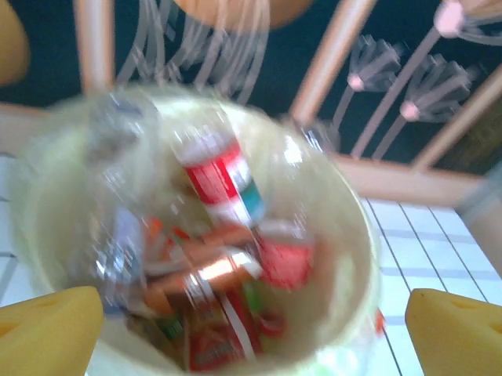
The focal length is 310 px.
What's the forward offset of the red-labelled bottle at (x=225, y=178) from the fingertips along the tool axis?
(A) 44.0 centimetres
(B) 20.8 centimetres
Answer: (B)
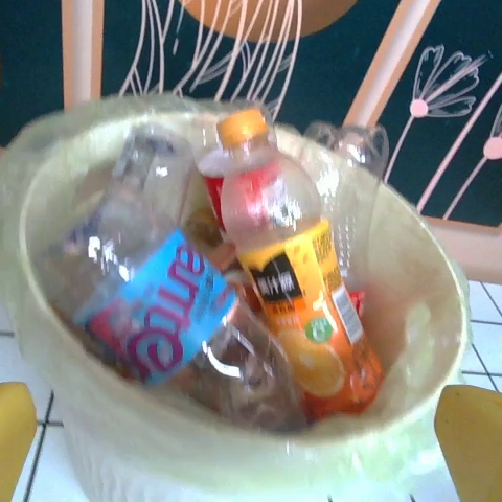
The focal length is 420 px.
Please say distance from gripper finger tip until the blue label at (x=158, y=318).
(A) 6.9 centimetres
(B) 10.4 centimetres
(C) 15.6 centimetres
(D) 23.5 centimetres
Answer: (B)
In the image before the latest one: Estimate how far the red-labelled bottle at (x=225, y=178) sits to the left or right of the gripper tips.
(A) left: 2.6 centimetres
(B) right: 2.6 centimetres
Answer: (A)
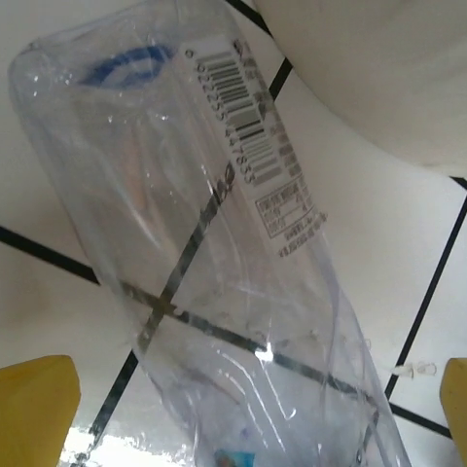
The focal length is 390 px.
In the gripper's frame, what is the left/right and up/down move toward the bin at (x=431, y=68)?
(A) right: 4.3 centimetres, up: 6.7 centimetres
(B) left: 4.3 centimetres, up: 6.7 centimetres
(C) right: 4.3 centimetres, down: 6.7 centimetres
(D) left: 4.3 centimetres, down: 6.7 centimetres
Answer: (A)
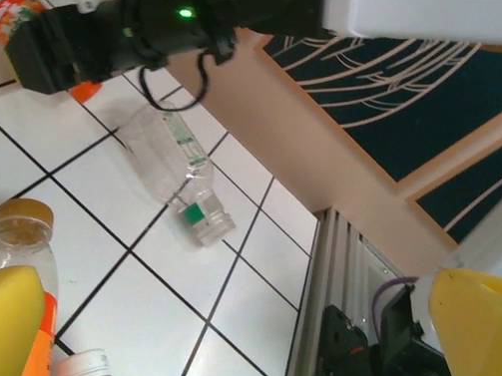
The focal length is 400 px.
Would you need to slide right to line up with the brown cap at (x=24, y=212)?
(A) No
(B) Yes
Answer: (A)
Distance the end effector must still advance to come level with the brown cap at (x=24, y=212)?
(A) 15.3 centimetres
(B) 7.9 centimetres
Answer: (A)
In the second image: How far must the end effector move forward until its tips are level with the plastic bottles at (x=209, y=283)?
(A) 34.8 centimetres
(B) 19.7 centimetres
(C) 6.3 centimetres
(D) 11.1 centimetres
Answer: (D)
